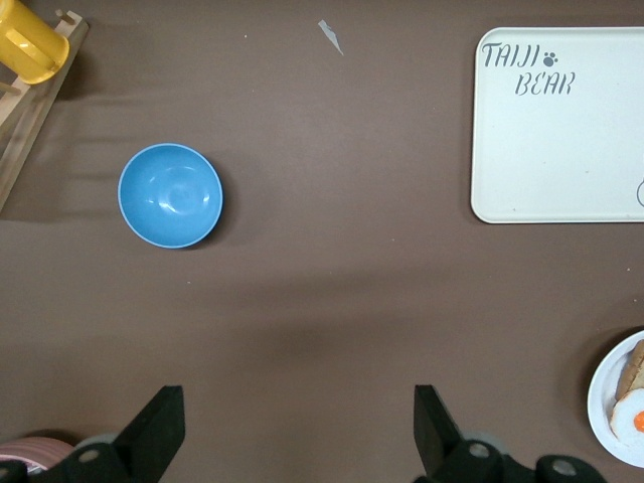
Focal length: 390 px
> The egg at pixel (x=627, y=422) and the plate at pixel (x=605, y=381): distance?
Estimated: 2.5 inches.
> need width of the round blue bowl at pixel (x=171, y=195)
It's about 5.3 inches across.
> The round blue bowl at pixel (x=171, y=195) is how far from the camera?
Around 21.1 inches.
